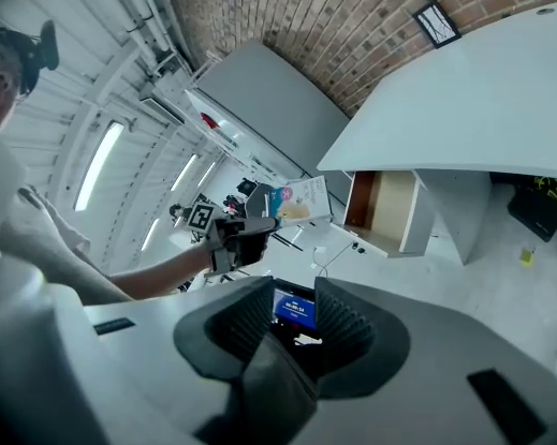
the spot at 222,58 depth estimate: 106.0 centimetres
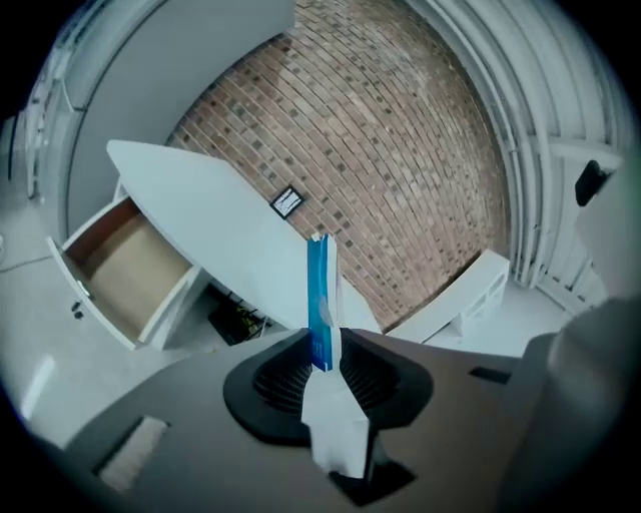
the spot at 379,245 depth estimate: 95.1 centimetres
